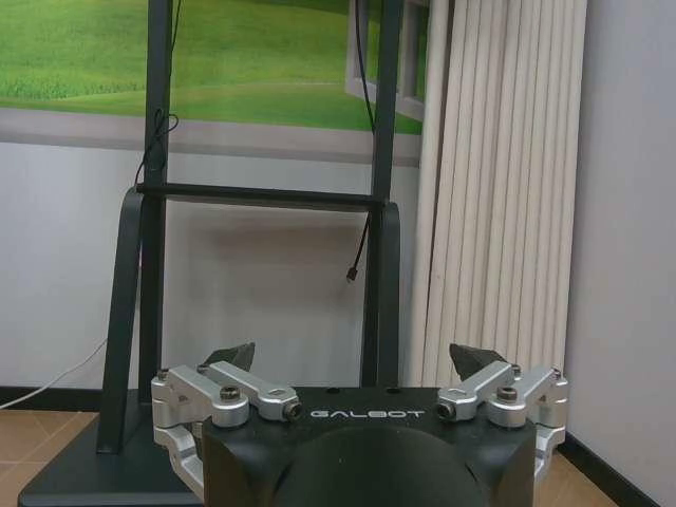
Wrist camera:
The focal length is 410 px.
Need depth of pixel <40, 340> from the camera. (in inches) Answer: About 42.1 inches.
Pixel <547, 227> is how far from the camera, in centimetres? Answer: About 96.4 centimetres.
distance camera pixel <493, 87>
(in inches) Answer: About 37.2 inches.
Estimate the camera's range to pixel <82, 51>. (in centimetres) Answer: About 102.1 centimetres.
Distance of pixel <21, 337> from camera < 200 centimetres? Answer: Yes.
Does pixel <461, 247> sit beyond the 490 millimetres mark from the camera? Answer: Yes.
